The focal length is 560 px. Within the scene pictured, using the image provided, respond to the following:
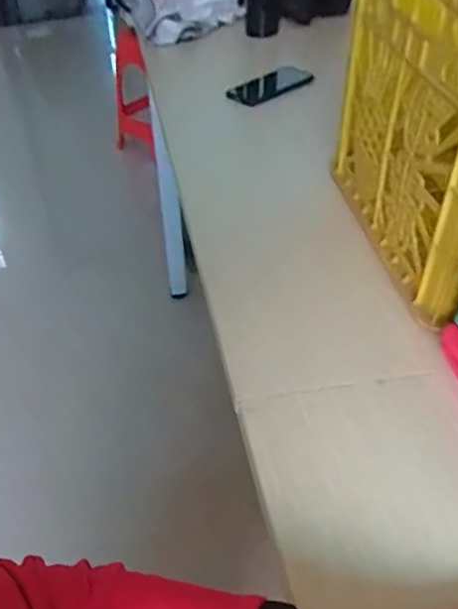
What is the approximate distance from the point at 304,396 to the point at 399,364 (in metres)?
0.104

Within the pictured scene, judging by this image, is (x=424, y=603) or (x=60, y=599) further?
(x=424, y=603)

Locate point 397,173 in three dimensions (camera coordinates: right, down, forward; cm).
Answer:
(18.1, -13.7, 66.7)

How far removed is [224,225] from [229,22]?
2.024 feet

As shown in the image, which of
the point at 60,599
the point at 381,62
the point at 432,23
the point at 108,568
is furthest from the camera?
the point at 381,62

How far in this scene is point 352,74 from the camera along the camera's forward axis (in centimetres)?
77.7

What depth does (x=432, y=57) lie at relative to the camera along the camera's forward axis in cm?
57.3

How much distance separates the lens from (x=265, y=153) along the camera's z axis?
1.866 m

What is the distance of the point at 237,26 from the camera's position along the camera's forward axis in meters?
1.553

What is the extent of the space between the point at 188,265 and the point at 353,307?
139.3 cm

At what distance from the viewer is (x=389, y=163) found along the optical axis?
2.234 feet

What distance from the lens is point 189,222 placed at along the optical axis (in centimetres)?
193.6

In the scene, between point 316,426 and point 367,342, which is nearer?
point 316,426

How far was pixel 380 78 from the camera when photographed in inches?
27.33

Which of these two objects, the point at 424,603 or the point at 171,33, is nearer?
the point at 424,603

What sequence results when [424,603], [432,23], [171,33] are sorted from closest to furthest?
[424,603] → [432,23] → [171,33]

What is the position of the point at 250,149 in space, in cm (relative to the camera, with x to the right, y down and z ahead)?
(5.8, -46.1, 184.1)

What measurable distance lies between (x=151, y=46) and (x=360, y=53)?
2.754 ft

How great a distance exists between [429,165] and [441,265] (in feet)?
0.321

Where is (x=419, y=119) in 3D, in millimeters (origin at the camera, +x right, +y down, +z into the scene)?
(184, -175, 612)

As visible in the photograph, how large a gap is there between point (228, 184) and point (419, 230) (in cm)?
130.7

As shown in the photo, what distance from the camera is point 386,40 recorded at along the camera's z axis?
2.170 ft

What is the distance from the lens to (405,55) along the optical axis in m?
0.620
